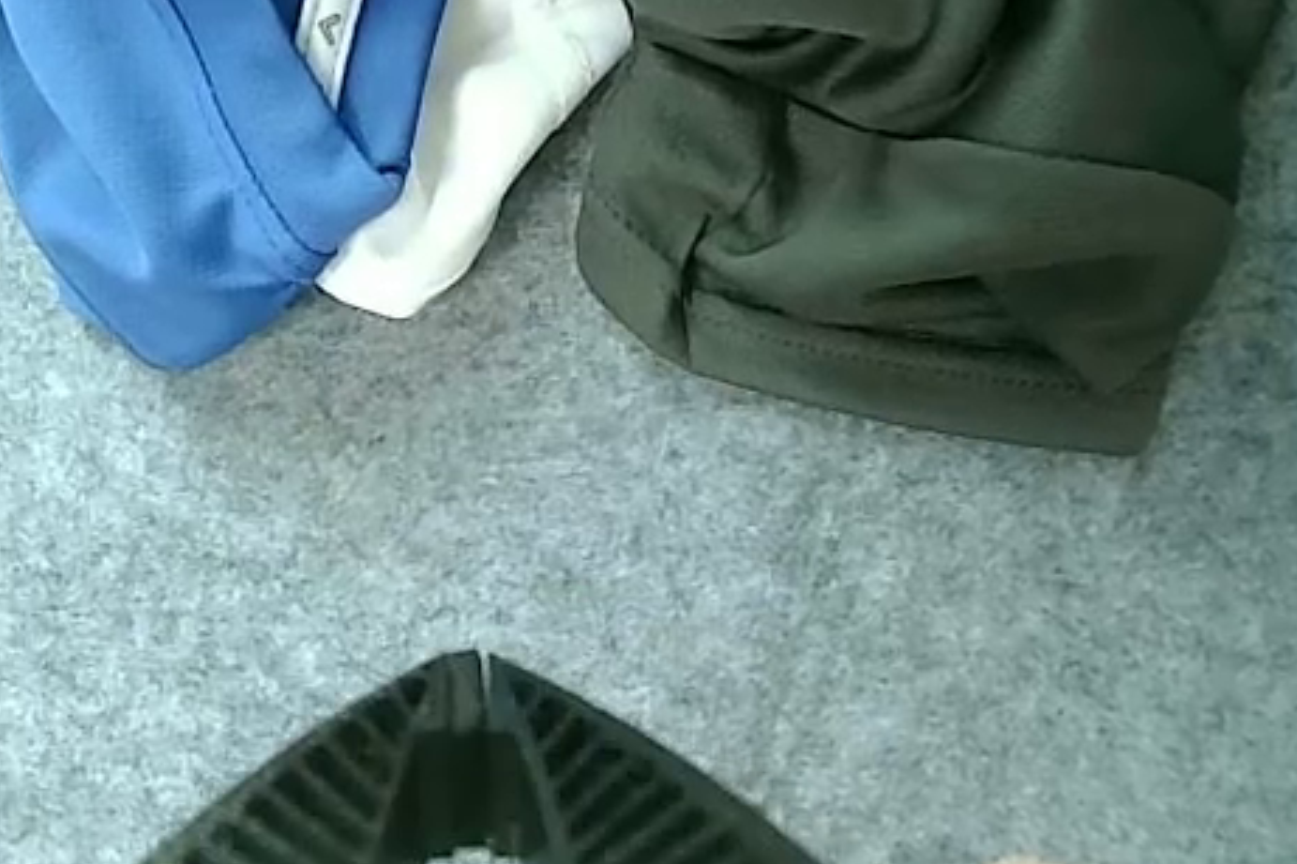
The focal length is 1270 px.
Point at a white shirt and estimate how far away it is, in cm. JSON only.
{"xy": [479, 99], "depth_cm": 23.4}
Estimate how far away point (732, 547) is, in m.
0.251
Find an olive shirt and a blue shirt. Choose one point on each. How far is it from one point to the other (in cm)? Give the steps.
Olive shirt: pixel (929, 99), depth ≈ 21.1 cm
Blue shirt: pixel (167, 46), depth ≈ 22.3 cm
Gap across the image ≈ 13.0 cm
Depth gap = 22.3 − 21.1 = 1.2 cm
Straight-line distance = √(gap across the image² + depth gap²) = √(13.0² + 1.2²) = 13.1 cm
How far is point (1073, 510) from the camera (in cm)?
23.3
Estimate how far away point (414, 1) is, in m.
0.225
